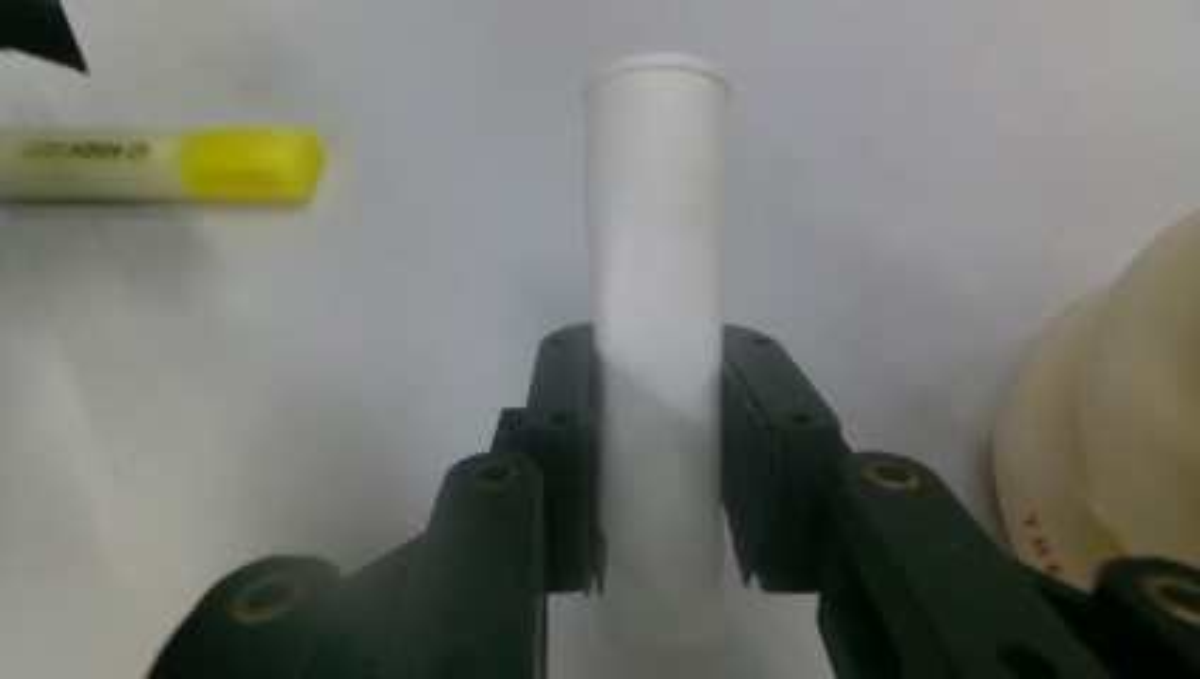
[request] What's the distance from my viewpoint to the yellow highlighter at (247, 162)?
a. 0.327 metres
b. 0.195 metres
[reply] b
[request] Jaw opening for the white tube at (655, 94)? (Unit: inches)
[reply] 0.6 inches
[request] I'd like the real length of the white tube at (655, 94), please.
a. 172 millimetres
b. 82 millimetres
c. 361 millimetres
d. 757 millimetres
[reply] b
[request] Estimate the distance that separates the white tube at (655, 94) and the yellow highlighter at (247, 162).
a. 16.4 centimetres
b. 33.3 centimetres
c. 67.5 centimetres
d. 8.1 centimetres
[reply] a
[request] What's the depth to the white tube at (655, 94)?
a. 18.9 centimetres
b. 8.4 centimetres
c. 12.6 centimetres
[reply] b
